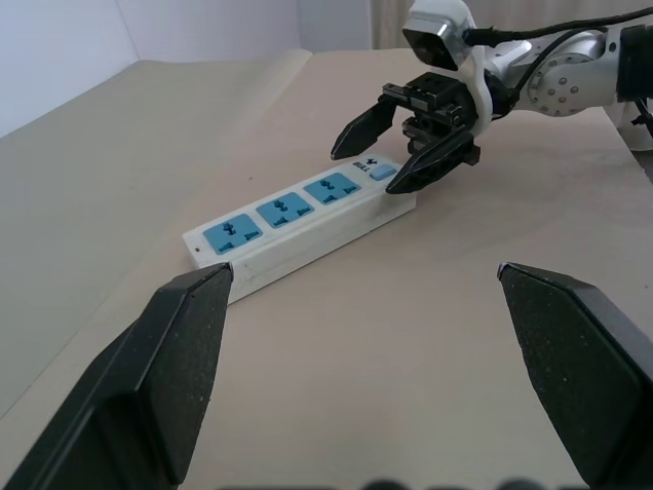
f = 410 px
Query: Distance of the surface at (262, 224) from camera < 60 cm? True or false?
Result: true
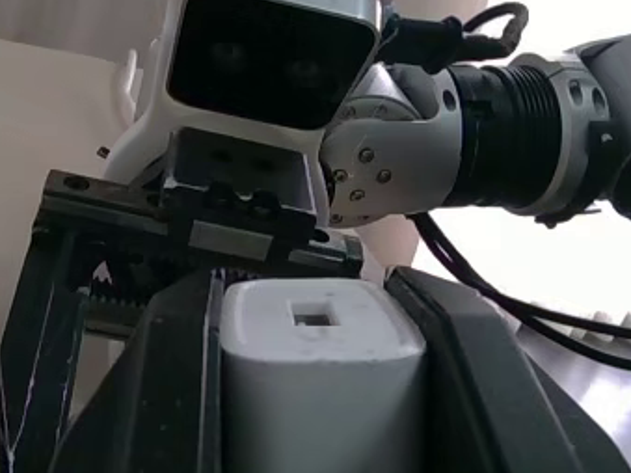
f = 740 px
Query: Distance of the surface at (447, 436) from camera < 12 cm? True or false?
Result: true
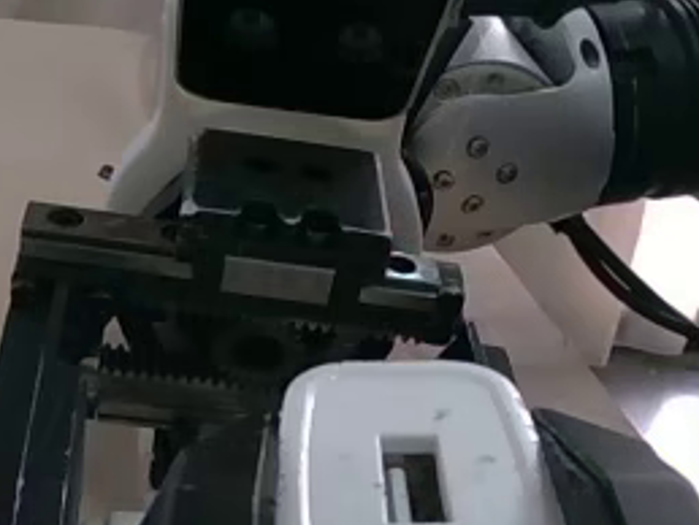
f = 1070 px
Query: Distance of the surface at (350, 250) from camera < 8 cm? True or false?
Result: false
